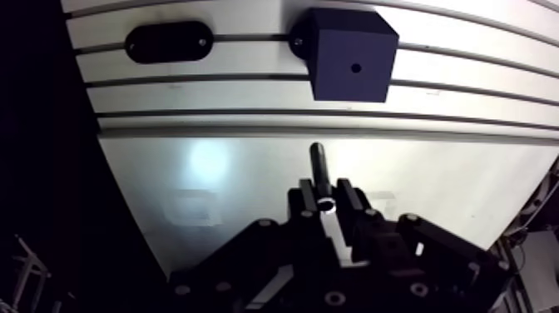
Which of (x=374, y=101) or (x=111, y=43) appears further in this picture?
(x=111, y=43)

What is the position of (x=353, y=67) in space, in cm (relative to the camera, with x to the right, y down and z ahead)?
(8.0, -8.6, 28.4)

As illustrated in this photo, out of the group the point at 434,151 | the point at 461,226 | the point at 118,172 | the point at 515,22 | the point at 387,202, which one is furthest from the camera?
the point at 461,226

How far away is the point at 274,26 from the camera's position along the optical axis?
0.323 m

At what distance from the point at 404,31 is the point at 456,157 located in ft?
0.753

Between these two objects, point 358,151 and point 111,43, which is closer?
point 111,43

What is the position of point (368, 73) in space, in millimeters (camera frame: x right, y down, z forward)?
(95, -81, 282)

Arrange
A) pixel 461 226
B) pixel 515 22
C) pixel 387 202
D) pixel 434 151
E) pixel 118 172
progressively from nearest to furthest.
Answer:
1. pixel 515 22
2. pixel 434 151
3. pixel 118 172
4. pixel 387 202
5. pixel 461 226

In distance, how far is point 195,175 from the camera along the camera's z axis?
1.519 ft

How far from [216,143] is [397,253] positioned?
34.3 cm

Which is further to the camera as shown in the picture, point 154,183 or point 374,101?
point 154,183

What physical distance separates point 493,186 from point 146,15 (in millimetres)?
607

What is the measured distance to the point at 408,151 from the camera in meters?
0.427

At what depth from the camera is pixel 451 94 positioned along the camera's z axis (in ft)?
1.213

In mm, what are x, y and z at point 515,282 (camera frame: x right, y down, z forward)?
(1771, 877, 1643)

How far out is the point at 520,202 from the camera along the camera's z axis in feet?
1.671

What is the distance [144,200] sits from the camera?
505 millimetres

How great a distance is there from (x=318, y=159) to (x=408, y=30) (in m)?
0.230

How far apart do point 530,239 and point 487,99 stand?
273.6cm

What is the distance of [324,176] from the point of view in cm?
18.1

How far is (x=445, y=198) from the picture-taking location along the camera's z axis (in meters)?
0.497

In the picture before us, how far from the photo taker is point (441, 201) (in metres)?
0.502

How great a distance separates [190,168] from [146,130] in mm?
84
